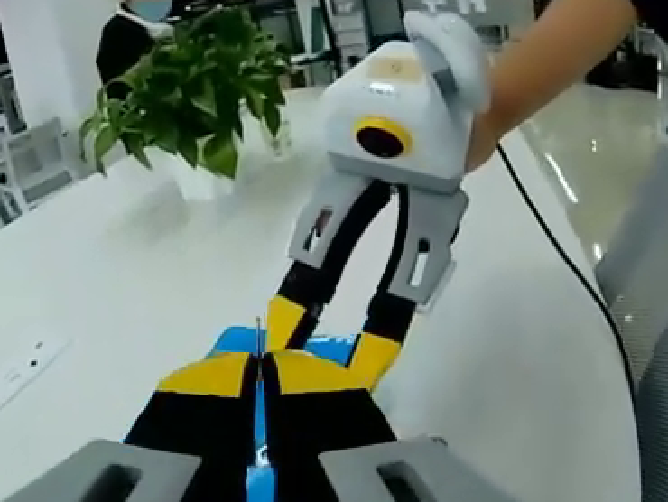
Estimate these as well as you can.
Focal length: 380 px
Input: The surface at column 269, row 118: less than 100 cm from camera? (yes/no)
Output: yes
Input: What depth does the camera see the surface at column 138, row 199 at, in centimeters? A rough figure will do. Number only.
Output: 75
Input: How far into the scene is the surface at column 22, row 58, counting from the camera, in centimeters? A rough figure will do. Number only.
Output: 226
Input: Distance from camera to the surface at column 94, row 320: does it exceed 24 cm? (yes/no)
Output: yes
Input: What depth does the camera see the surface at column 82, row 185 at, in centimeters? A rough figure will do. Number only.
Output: 92
